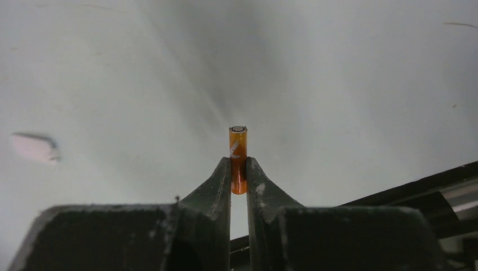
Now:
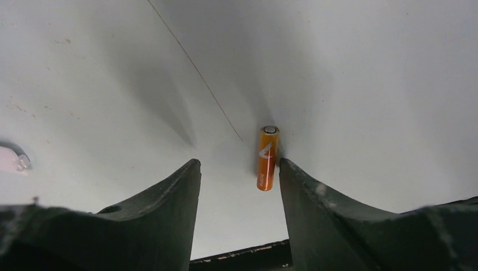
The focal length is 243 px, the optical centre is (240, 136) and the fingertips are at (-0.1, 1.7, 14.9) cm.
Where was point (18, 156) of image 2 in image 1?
[52, 148]
